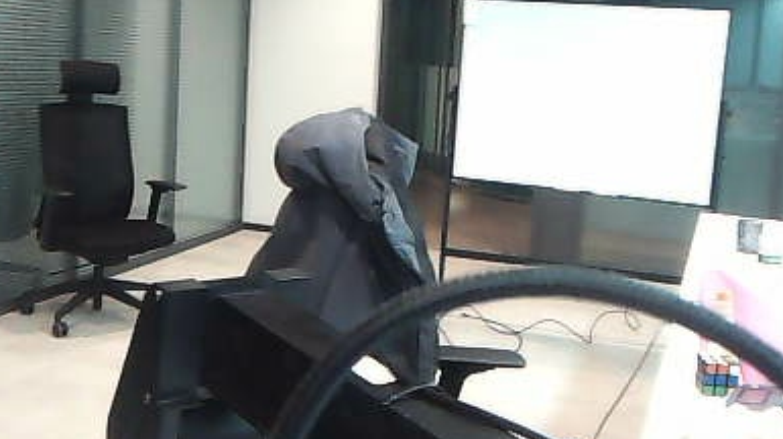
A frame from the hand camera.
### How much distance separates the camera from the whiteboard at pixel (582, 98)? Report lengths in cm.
Approx. 296.2 centimeters.

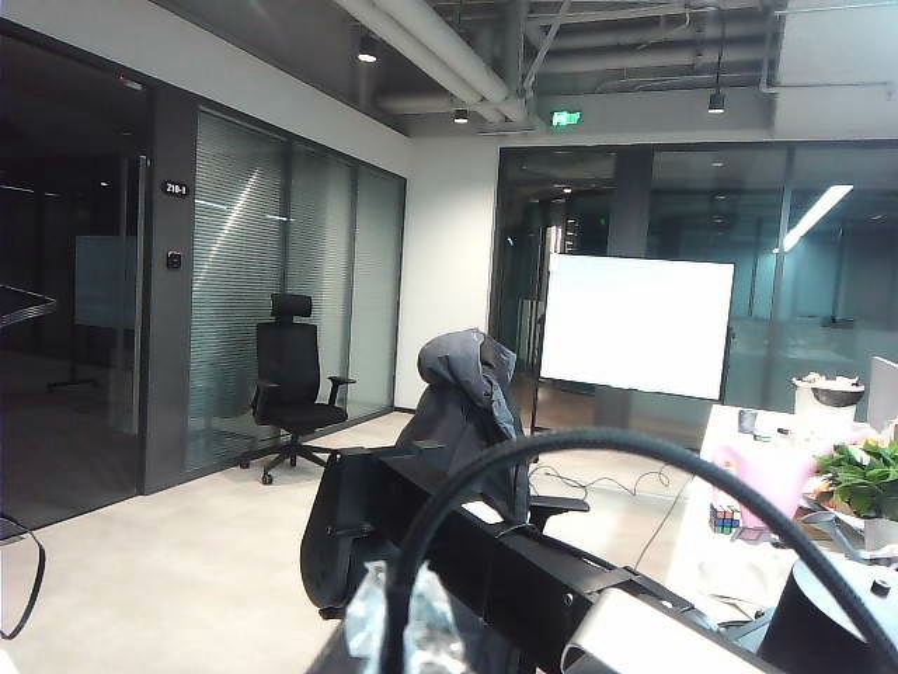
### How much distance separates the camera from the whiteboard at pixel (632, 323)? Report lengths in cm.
Approx. 295.2 centimeters.

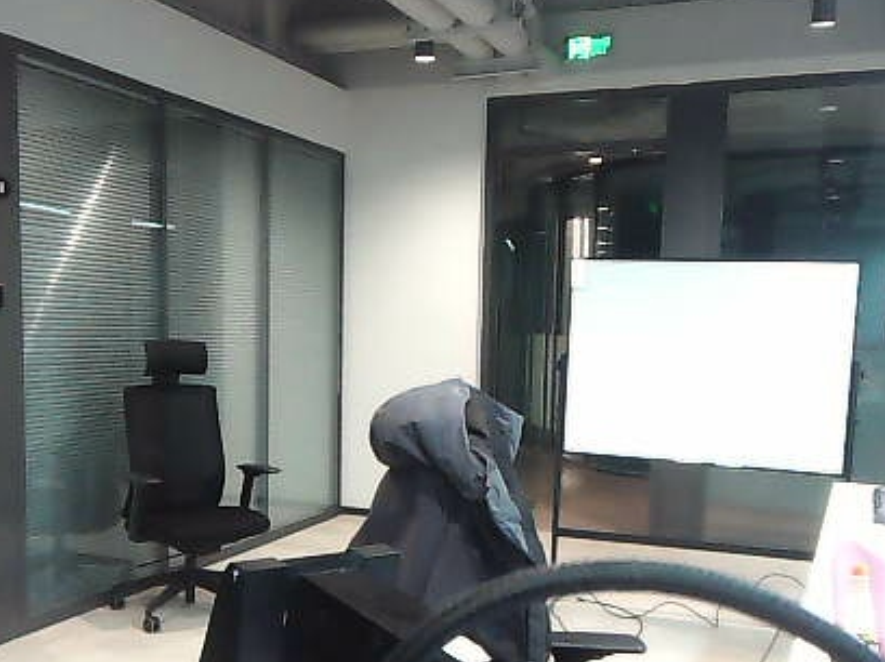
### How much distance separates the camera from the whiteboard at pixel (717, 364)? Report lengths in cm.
Approx. 291.6 centimeters.

